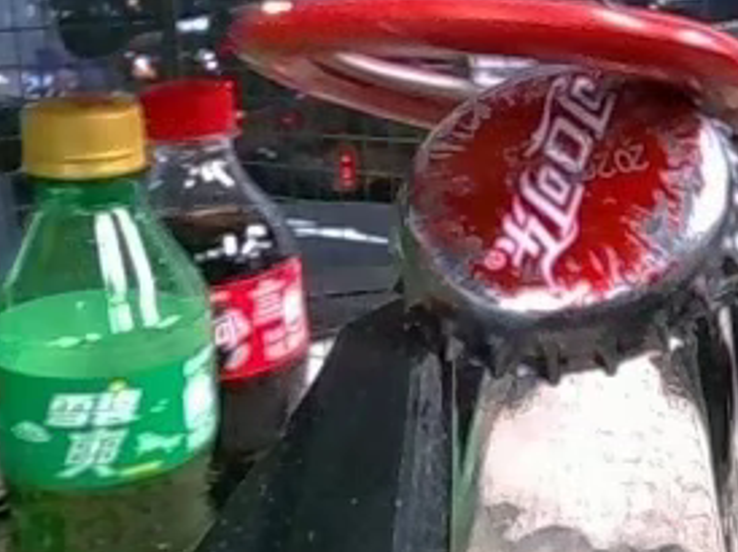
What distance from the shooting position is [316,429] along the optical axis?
0.081 m

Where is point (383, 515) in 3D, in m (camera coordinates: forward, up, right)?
(0.068, -0.015, 0.001)

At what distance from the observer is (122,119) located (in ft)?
0.933

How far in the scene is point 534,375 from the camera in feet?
0.300

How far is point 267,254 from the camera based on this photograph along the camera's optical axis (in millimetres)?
357

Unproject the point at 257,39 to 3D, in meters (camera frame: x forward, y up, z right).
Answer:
(0.081, 0.018, -0.008)

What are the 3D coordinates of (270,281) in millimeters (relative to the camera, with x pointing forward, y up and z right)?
(355, -2, -31)

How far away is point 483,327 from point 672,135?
2.4cm

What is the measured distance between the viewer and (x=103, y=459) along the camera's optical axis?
0.951 feet

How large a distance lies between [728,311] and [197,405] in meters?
0.226

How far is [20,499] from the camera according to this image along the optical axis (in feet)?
0.991

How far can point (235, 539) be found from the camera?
0.071 metres

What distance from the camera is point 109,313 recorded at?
0.945 feet

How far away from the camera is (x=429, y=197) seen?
9.5 centimetres

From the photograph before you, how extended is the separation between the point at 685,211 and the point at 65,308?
22.5cm
